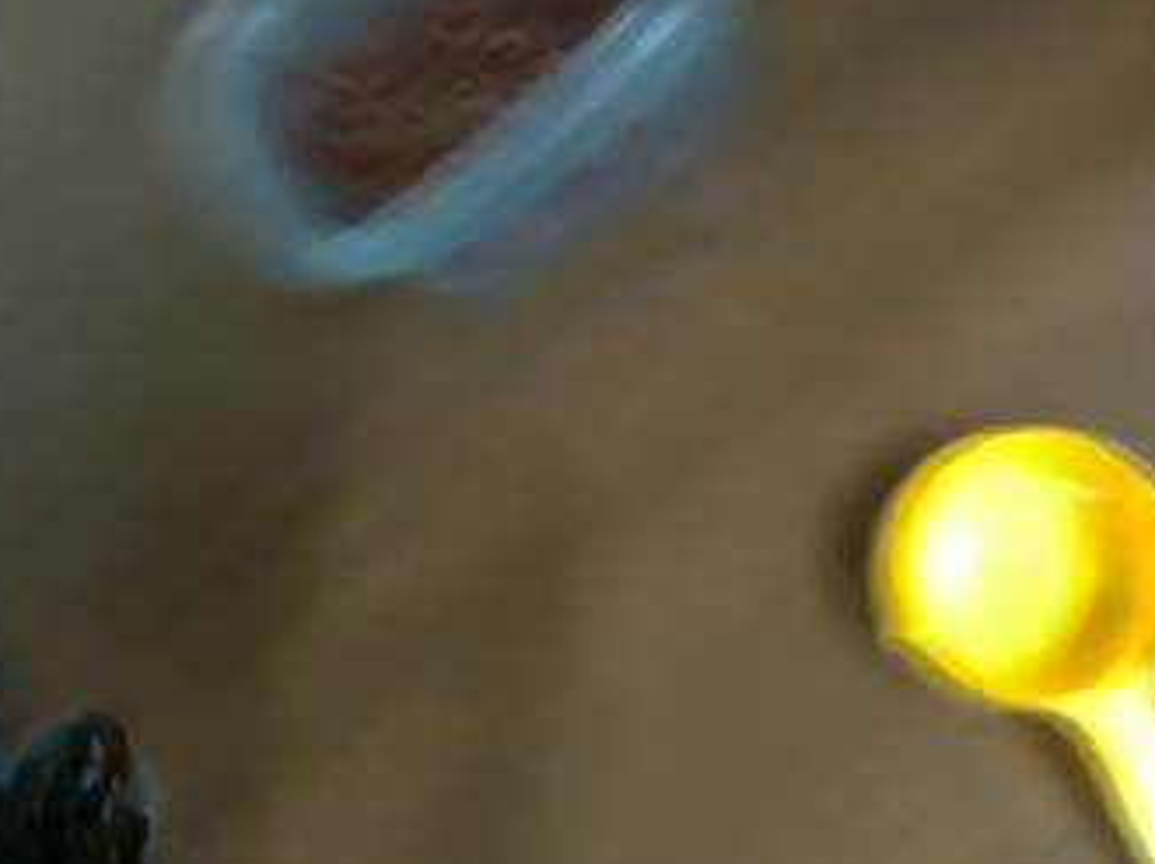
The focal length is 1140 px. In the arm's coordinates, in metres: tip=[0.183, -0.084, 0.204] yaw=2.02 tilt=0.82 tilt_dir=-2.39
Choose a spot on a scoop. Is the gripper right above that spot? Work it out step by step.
Scoop: at (1048, 578)
Going straight down, the gripper lands at: (952, 776)
Error right in the picture ≈ 0.028 m
Error up in the picture ≈ 0.049 m
Picture right, in the arm's axes = (cos(yaw), sin(yaw)) = (cos(2.02), sin(2.02)) = (-0.434, 0.901)
Picture up, in the arm's axes = (-sin(yaw), cos(yaw)) = (-0.901, -0.434)
Move = error right * picture right + error up * picture up = 0.028 * (-0.434, 0.901) + 0.049 * (-0.901, -0.434) = (-0.056, 0.004) m
New position = tip + move = (0.183, -0.084) + (-0.056, 0.004) = (0.127, -0.080) m
Distance to move = sqrt((-0.056)^2 + 0.004^2) = 0.056 m
Lined up (within 0.02 m)? 0.056 >= 0.02, so no
